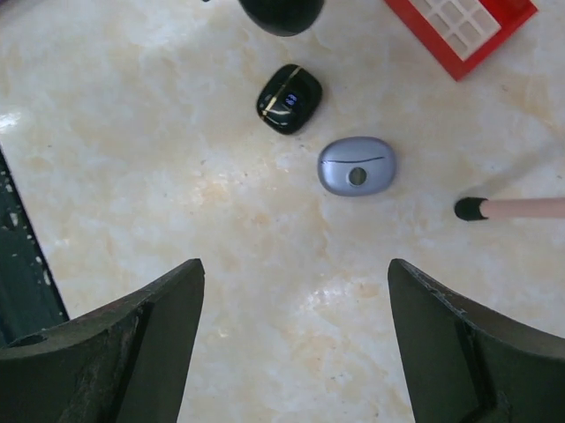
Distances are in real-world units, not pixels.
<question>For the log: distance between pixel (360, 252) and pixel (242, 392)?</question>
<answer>17.3 centimetres</answer>
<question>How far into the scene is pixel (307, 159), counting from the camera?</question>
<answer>33.0 centimetres</answer>
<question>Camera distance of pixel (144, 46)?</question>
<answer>34.1 centimetres</answer>
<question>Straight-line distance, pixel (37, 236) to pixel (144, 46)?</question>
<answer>20.4 centimetres</answer>
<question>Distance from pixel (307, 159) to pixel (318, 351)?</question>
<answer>17.3 centimetres</answer>
